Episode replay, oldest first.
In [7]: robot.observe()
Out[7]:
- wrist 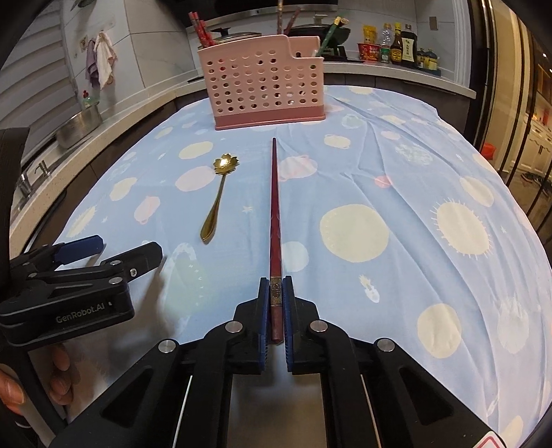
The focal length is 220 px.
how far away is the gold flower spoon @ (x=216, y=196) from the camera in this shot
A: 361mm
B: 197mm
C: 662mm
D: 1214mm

B

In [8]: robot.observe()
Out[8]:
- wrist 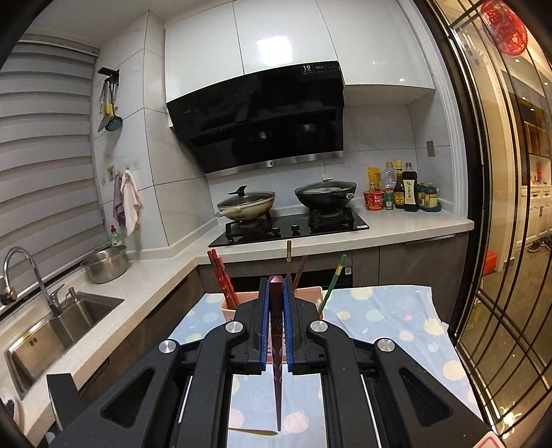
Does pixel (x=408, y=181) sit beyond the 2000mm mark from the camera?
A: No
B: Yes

A

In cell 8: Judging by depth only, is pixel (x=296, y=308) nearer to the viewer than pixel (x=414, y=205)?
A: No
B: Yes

B

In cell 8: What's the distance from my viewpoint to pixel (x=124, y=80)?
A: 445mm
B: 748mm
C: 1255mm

B

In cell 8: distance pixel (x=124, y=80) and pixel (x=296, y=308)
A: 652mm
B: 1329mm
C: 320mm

B

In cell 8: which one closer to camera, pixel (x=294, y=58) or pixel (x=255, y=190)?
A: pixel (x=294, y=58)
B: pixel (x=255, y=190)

A

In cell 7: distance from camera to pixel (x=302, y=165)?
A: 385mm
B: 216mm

B

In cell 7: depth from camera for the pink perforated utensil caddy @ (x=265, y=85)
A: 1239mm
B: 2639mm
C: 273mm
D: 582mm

C

